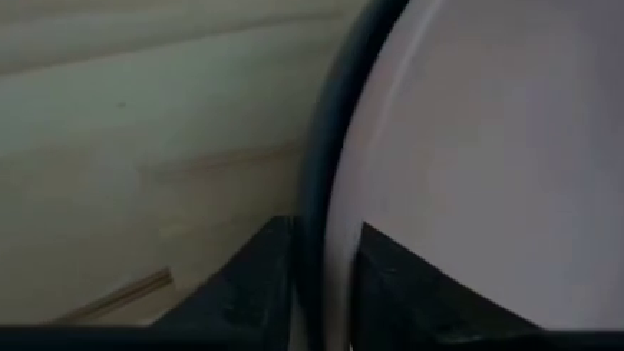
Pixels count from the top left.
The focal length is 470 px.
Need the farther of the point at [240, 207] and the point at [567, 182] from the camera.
The point at [567, 182], I'd say.
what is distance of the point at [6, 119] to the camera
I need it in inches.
About 4.1 in.
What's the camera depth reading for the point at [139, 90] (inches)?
Close to 4.8 in.
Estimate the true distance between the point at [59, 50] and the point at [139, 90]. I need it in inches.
My estimate is 0.9 in.
